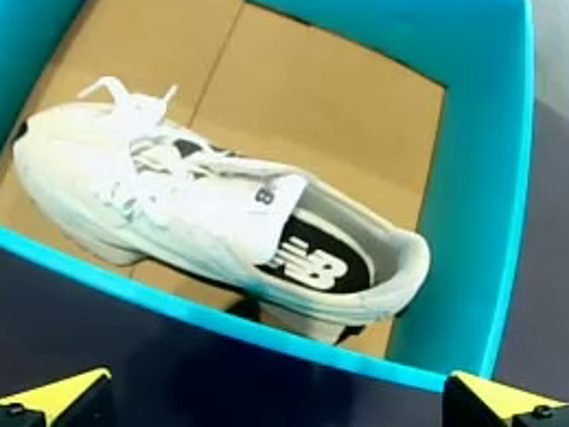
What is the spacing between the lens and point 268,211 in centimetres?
23.9

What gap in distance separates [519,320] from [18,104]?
1.619ft

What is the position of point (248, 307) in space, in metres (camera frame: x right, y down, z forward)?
(-0.028, 0.073, 0.352)

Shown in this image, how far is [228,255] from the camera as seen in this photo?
239 mm

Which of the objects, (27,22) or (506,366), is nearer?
(27,22)

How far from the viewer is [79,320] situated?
31.9 centimetres

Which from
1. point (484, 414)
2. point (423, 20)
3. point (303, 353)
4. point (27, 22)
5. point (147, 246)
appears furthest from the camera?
point (423, 20)

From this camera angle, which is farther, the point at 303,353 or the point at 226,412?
the point at 226,412

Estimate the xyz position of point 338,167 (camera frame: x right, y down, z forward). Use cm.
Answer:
(4.5, -3.9, 38.4)

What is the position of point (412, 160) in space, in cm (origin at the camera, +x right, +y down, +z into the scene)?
(11.4, -4.7, 39.9)

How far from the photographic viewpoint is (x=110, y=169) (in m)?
0.26

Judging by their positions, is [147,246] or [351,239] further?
[351,239]

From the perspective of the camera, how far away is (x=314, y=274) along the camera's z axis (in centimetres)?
31.5

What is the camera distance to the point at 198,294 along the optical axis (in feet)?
1.13

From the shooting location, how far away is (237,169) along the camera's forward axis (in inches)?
10.18

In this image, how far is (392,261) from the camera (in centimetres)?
27.7

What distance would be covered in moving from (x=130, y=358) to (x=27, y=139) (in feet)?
0.58

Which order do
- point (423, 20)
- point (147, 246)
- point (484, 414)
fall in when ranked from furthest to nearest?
point (423, 20) > point (147, 246) > point (484, 414)

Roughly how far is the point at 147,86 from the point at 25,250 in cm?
21.3

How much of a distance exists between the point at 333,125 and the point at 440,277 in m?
0.16

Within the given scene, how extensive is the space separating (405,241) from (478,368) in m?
0.09

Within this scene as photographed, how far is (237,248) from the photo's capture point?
237 mm

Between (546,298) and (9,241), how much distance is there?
1.493 feet
